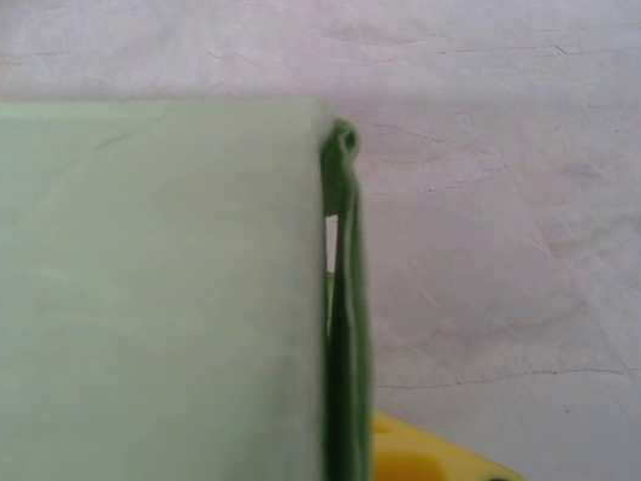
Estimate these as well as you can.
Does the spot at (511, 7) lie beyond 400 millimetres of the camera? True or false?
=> False
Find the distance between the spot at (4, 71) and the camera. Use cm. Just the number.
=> 26.6
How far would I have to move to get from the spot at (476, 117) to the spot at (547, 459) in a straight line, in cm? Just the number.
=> 13.1
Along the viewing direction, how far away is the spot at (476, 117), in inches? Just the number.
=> 7.8
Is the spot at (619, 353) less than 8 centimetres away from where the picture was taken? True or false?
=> False
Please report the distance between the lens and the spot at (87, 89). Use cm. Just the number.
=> 24.8
